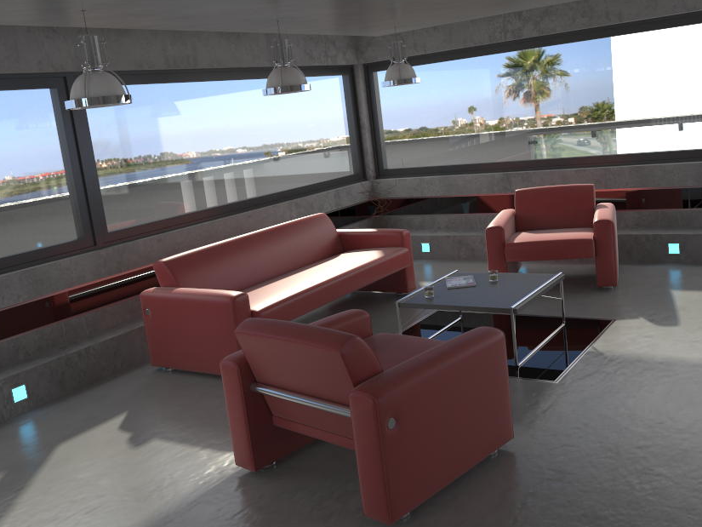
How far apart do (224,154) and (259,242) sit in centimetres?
142

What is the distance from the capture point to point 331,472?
407cm

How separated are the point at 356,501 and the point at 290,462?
0.63 m

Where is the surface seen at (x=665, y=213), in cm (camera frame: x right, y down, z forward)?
(333, -53, 788)

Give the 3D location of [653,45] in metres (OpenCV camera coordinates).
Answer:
(3.15, -2.27, 7.74)

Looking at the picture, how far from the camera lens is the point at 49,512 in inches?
159

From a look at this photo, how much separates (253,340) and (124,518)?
3.63 ft

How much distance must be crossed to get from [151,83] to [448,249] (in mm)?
3912

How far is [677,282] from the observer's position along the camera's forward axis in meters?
6.87

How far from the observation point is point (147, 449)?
4.68 meters

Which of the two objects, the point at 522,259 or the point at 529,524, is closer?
the point at 529,524

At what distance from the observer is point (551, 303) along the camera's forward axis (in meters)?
6.69

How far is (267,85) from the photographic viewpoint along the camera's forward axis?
5949mm

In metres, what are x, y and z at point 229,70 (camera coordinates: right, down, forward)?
(-1.26, -2.00, 7.81)

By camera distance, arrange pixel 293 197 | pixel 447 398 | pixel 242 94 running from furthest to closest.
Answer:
pixel 293 197, pixel 242 94, pixel 447 398

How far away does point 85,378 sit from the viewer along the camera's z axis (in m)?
6.02

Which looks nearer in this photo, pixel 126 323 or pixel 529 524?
pixel 529 524

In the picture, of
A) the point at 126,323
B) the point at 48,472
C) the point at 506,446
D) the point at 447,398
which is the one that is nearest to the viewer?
the point at 447,398

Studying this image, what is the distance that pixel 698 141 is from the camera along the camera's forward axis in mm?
7708

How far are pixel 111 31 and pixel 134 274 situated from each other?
211cm

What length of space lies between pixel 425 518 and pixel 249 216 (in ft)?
16.4

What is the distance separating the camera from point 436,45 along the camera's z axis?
29.2 ft
